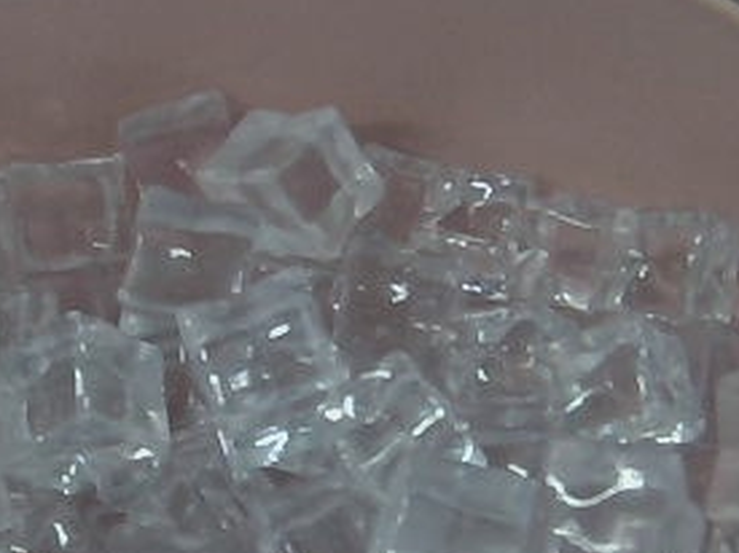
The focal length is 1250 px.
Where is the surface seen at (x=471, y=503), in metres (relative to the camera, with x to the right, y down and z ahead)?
(0.016, 0.035, 0.191)

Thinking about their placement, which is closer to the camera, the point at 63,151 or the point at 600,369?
the point at 600,369

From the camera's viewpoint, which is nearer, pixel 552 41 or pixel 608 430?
pixel 608 430

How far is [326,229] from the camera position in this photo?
230mm

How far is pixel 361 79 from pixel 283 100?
0.02m

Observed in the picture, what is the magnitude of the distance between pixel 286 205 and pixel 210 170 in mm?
16

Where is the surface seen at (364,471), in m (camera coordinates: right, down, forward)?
(-0.001, 0.031, 0.198)

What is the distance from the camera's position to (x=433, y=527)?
18.8cm

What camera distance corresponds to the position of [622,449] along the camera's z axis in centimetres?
20.3

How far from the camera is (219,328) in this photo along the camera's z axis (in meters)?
0.21

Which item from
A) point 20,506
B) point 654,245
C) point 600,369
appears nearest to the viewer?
point 20,506

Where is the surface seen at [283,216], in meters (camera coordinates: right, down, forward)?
(-0.016, -0.011, 0.230)

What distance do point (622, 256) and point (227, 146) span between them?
0.08m

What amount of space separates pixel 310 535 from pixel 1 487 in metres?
0.05

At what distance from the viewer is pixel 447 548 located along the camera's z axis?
0.18 meters

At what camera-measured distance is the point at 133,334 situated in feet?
0.70

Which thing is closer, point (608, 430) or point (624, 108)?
point (608, 430)

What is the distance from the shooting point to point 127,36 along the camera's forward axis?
237 mm

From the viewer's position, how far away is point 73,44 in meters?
0.23

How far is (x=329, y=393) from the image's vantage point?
0.673ft

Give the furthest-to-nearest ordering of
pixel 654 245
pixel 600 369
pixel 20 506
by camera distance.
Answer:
pixel 654 245, pixel 600 369, pixel 20 506

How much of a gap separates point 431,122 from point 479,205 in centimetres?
2.2

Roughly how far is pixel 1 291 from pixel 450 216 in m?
0.09
